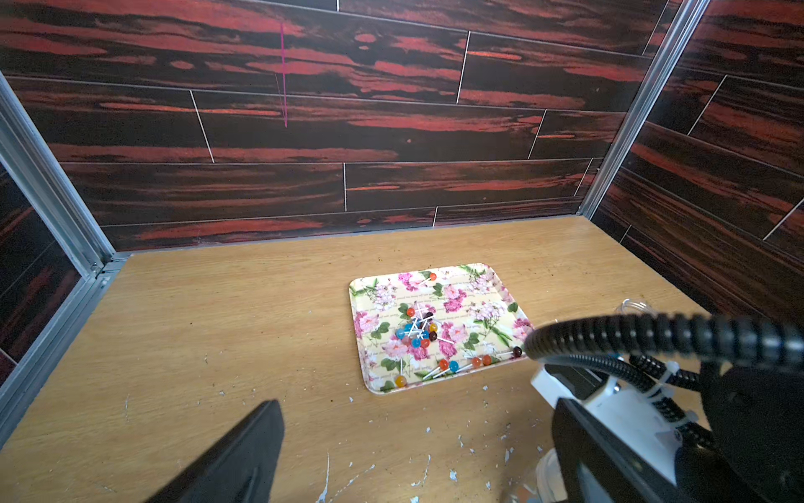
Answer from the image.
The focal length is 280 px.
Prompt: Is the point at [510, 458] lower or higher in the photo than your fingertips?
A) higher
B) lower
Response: B

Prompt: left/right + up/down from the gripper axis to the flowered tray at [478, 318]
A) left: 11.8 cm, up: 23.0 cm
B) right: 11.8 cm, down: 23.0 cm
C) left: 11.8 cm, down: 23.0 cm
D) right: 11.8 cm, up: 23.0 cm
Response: B

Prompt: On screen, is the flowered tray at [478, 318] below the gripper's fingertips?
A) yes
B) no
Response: B

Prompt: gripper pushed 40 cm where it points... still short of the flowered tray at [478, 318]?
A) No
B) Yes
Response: A

